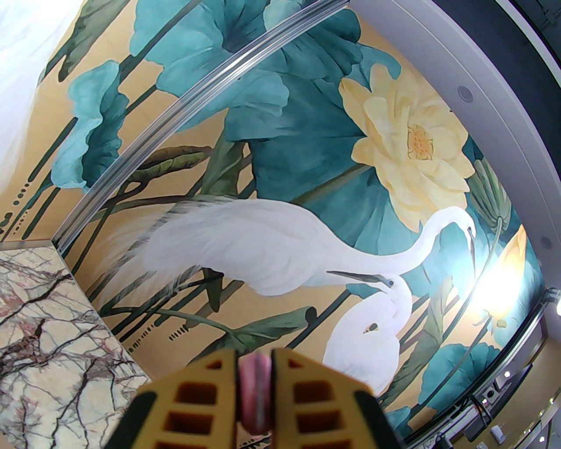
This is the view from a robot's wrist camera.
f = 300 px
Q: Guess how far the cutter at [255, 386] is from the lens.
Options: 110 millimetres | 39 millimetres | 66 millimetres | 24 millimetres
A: 66 millimetres
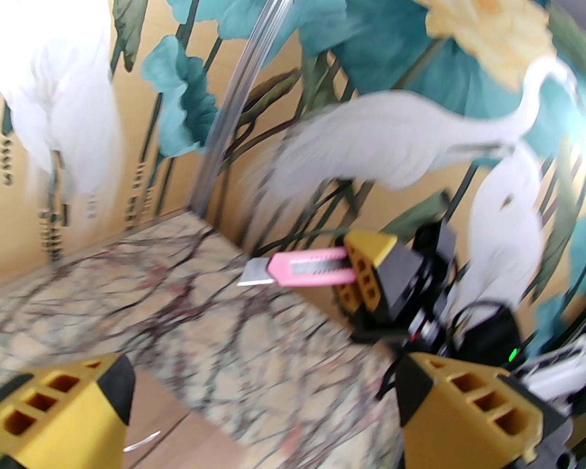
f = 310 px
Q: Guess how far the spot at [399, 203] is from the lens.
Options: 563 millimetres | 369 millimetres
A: 563 millimetres
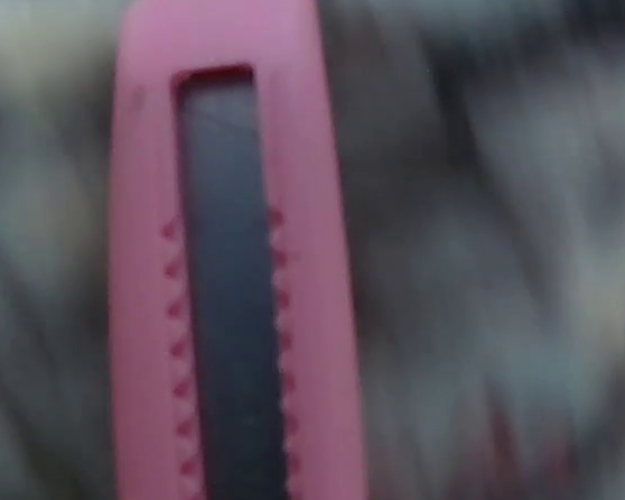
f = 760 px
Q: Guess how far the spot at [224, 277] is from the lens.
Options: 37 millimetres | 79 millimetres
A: 79 millimetres
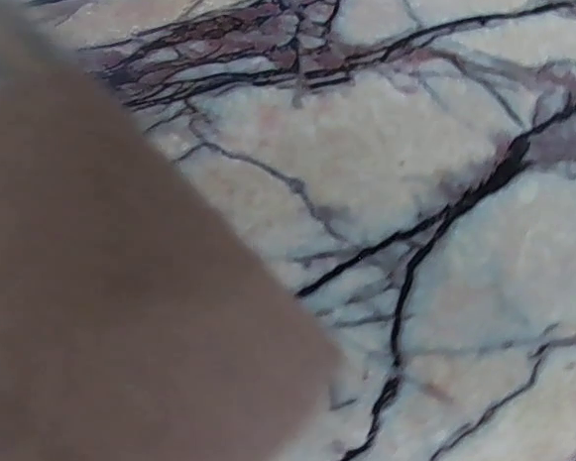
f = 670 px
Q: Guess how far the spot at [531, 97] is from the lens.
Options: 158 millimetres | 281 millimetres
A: 281 millimetres
